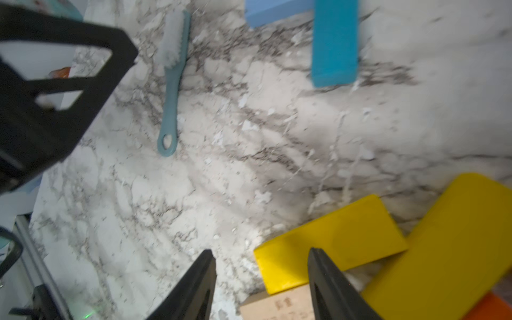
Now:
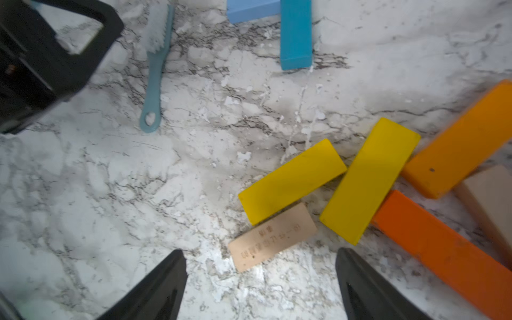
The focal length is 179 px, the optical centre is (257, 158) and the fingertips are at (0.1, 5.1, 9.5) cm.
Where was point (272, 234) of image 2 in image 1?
[291, 309]
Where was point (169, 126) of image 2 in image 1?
[185, 151]
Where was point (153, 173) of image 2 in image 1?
[169, 201]
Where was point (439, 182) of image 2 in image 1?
out of view
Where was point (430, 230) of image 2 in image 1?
out of view
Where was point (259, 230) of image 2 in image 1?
[276, 300]
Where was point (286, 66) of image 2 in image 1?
[319, 83]
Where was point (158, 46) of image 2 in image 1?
[173, 61]
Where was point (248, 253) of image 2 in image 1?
out of view
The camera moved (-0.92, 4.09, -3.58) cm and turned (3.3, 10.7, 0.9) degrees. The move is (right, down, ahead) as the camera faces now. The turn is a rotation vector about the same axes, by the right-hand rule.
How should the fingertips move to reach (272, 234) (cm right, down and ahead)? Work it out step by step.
Match in image 1: (291, 309)
Lens distortion: small
Without the rotation = (291, 309) rotated by (-3.3, -10.7, -0.9) degrees = (261, 324)
Shift in y = 324 - 234 = 90 px
Pixels from centre = 324 - 158 = 166 px
Depth = (focal length · move down - pixels from centre · move ahead) / shift = (179 · 4.09 - 166 · (-3.58)) / 90 = (732.11 - (-594.28)) / 90 = 1326.39 / 90 = 14.7 cm
Right of the camera ≈ 1.3 cm
Down from the camera ≈ 5.8 cm
From the fingertips = (right, down, depth) - fingertips = (1.3, 5.8, 14.7) - (0.1, 5.1, 9.5) = (1.2, 0.7, 5.2) cm
Would closing now pinch that exact spot? no
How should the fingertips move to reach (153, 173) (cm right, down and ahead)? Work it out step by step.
Match in image 1: (169, 201)
Lens distortion: small
Without the rotation = (169, 201) rotated by (-3.3, -10.7, -0.9) degrees = (122, 220)
Shift in y = 220 - 173 = 47 px
Pixels from centre = 220 - 158 = 62 px
Depth = (focal length · move down - pixels from centre · move ahead) / shift = (179 · 4.09 - 62 · (-3.58)) / 47 = (732.11 - (-221.96)) / 47 = 954.07 / 47 = 20.3 cm
Right of the camera = (x - centre x) · depth / focal length = (153 - 257) · 20.3 / 179 = -11.8 cm
Down from the camera = (y - centre y) · depth / focal length = (173 - 158) · 20.3 / 179 = 1.7 cm
From the fingertips = (right, down, depth) - fingertips = (-11.8, 1.7, 20.3) - (0.1, 5.1, 9.5) = (-11.9, -3.4, 10.8) cm
Would closing now pinch that exact spot? no
